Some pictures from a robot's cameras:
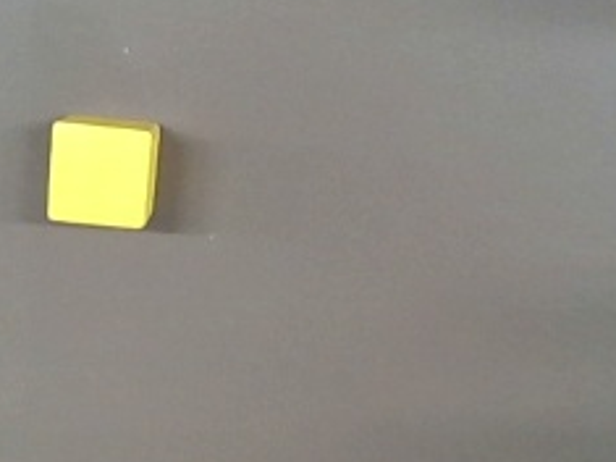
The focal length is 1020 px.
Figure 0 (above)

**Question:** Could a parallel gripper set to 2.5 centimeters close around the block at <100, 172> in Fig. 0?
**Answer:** No.

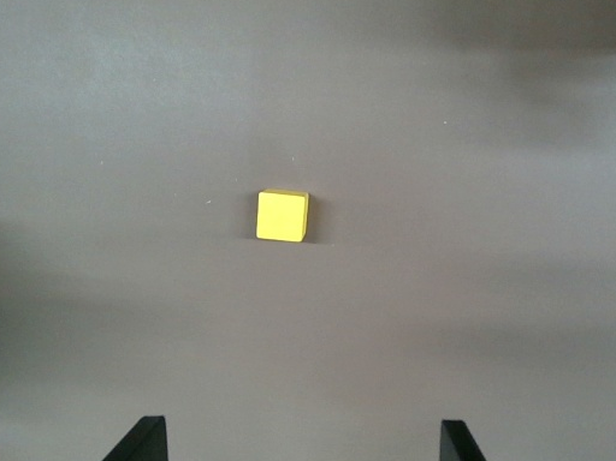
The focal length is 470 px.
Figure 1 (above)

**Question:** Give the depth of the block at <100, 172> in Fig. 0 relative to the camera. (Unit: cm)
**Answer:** 50.2 centimeters.

